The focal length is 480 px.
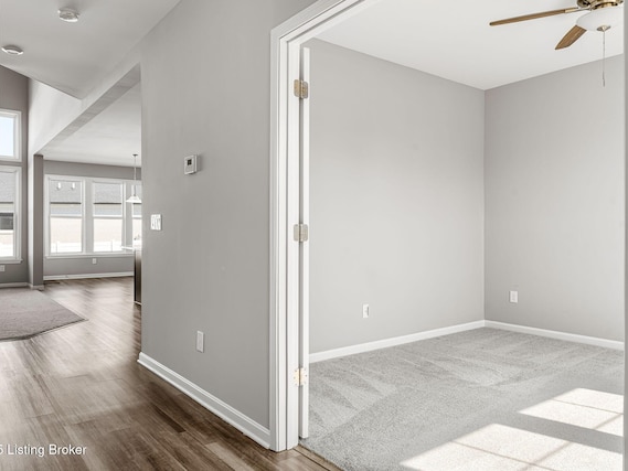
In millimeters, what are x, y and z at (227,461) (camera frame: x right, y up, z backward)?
(-404, -1061, -2236)

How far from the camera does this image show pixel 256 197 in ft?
8.32

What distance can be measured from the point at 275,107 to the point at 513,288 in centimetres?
399

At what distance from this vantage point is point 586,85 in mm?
4694

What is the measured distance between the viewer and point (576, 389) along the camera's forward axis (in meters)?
3.32

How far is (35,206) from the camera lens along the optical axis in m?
9.22

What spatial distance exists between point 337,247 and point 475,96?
2681 mm

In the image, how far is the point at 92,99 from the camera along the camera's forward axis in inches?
212

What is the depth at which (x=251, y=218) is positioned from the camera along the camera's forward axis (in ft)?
8.48

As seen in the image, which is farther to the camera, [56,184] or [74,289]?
[56,184]

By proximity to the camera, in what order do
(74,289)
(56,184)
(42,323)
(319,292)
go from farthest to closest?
(56,184)
(74,289)
(42,323)
(319,292)

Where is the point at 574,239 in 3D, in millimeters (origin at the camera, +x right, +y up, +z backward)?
(2628, -44, -4795)

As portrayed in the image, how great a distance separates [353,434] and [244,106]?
6.17 ft

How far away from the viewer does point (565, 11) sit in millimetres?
3113

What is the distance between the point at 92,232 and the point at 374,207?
28.9 feet

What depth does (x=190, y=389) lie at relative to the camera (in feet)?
10.4

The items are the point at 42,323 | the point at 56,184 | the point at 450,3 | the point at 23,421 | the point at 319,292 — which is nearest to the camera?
the point at 23,421

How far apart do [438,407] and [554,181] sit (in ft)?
10.2

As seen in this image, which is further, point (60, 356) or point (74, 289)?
point (74, 289)

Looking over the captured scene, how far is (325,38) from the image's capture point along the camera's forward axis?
4.14 m

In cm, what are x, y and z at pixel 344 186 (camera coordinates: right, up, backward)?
(28, 44, -430)

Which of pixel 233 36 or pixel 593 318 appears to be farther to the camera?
pixel 593 318

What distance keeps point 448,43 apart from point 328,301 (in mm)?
2530
